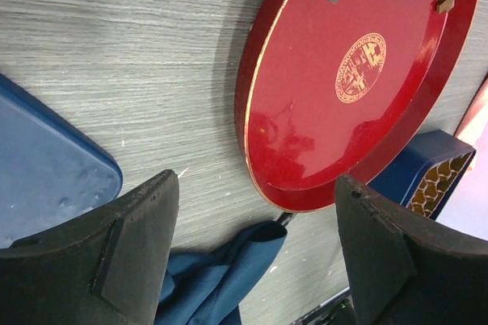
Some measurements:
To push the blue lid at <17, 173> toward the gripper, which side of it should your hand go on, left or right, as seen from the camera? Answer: left
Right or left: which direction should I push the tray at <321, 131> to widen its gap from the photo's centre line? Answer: right
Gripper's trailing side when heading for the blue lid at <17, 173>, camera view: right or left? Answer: right
